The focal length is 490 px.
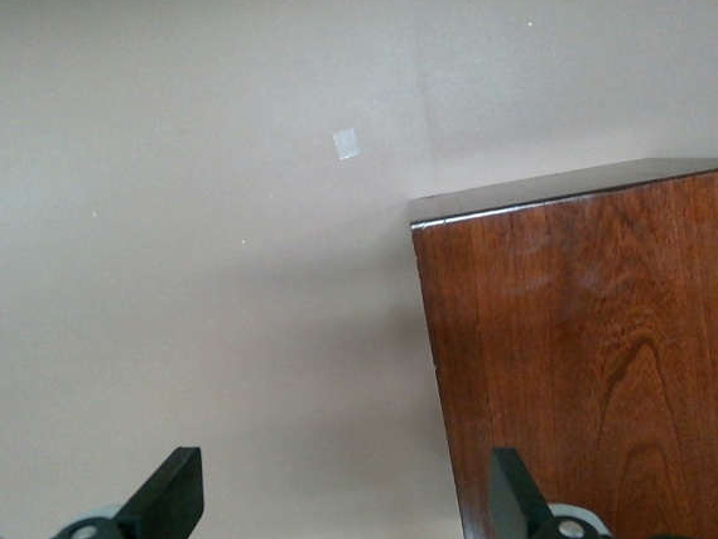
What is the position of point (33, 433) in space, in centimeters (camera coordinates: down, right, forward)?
(22.2, -44.0, 67.1)

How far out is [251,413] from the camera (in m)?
0.632

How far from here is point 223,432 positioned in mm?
643

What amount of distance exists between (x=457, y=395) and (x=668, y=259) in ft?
0.596

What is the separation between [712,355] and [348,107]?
0.410 metres

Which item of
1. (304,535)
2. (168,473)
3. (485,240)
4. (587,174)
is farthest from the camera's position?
(304,535)

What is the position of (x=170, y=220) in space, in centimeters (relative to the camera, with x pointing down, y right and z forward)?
(-5.8, -22.2, 58.6)

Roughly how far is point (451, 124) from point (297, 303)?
27.2 cm

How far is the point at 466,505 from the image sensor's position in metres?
0.397

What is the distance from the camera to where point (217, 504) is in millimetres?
667

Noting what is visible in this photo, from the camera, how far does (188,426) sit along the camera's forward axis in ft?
2.116

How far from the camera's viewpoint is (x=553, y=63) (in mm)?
507

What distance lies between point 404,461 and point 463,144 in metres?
0.400

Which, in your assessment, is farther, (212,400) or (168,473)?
(212,400)

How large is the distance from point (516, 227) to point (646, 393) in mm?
165

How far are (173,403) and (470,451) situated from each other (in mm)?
418

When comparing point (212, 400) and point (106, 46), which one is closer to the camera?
point (106, 46)

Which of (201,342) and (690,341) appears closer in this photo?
(690,341)

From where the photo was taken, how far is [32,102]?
1.876 feet

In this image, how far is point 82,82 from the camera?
561 millimetres

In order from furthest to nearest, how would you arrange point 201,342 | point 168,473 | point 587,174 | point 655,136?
point 201,342, point 655,136, point 587,174, point 168,473

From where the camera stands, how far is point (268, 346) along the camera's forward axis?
0.610 m

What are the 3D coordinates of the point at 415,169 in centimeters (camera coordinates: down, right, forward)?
(-11.1, 6.4, 54.5)
